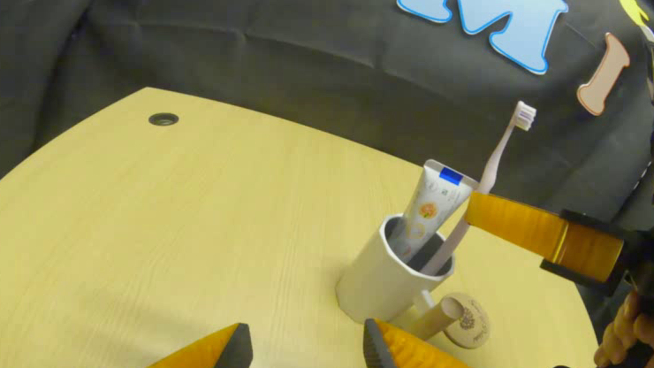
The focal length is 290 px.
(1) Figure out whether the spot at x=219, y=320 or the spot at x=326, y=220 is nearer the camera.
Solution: The spot at x=219, y=320.
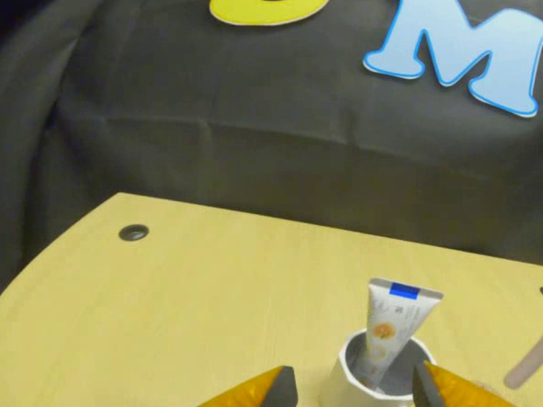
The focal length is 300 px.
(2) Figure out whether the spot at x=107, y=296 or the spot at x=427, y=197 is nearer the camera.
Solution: The spot at x=107, y=296.
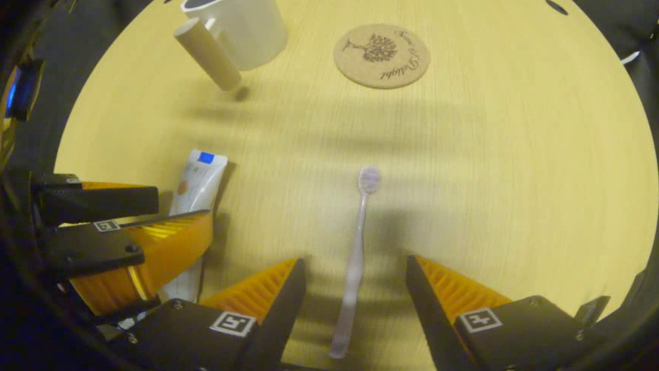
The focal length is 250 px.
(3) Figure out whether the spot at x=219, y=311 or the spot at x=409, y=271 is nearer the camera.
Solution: The spot at x=219, y=311.
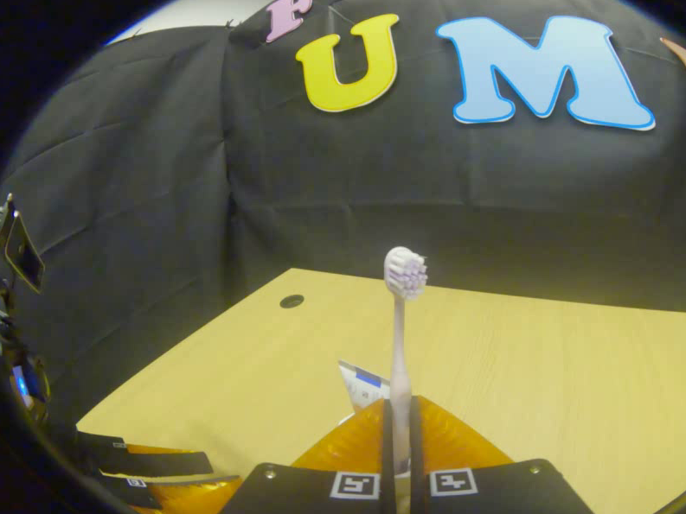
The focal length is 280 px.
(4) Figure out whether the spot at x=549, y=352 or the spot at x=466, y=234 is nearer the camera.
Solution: The spot at x=549, y=352.
